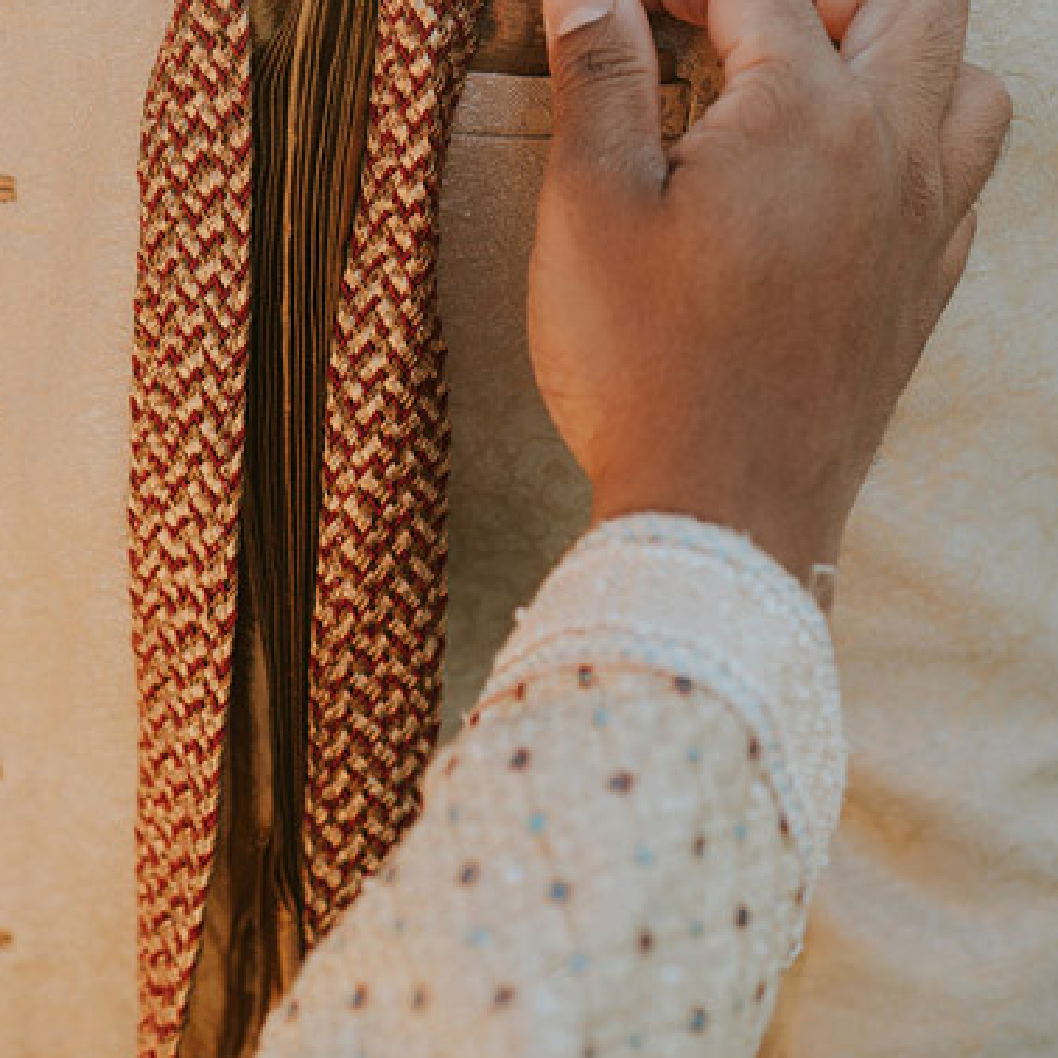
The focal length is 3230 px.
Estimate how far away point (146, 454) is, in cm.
83.7
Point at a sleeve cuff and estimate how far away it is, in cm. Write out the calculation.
Pixel: (701, 642)
Edge pixels: (566, 555), (843, 748)
Size in pixels = sqrt((843 - 566)**2 + (748 - 555)**2) = 338 px
True size ~ 7.5 cm
Distance = focal length * true size / size in pixels = 3230 * 7.5 / 338 = 71.7 cm
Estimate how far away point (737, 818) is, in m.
0.703
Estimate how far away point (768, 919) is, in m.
0.705
